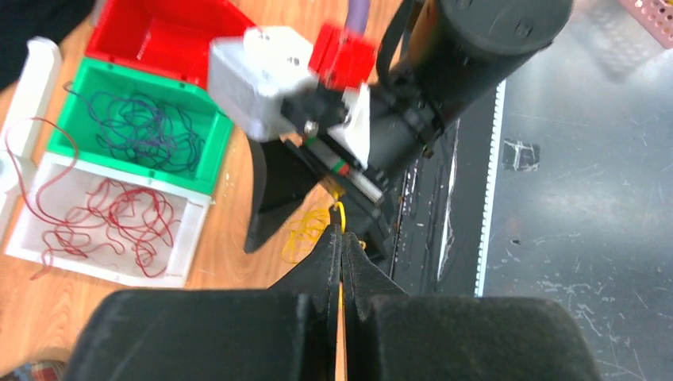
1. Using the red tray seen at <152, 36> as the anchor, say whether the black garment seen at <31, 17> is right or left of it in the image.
left
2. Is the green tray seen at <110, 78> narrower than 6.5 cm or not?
nope
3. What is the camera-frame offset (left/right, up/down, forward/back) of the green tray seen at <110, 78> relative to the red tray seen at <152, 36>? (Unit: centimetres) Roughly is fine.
1 cm to the left, 9 cm down, 7 cm back
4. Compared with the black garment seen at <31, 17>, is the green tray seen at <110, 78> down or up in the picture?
down
